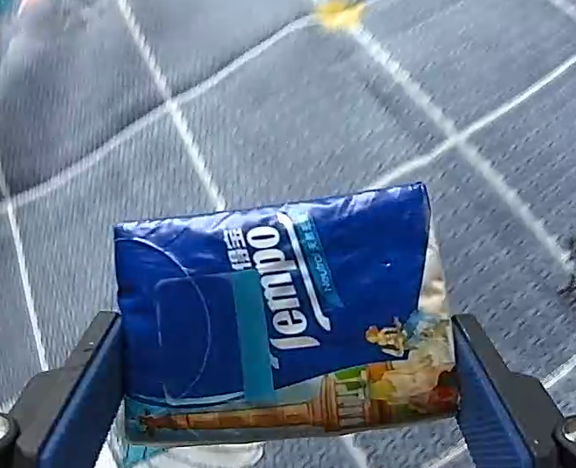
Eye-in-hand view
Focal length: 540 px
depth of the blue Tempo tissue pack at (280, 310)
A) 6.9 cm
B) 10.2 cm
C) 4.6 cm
B)
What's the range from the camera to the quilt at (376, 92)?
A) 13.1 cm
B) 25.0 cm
B)
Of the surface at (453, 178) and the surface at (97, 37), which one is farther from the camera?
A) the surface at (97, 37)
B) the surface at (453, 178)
A)
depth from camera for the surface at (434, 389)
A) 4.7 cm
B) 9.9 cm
B)
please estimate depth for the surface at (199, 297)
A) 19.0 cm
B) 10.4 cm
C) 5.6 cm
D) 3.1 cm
B)
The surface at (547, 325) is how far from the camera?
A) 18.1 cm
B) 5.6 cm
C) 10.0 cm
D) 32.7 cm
A)
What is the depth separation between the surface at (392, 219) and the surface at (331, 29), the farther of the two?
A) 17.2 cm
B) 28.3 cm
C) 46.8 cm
A)
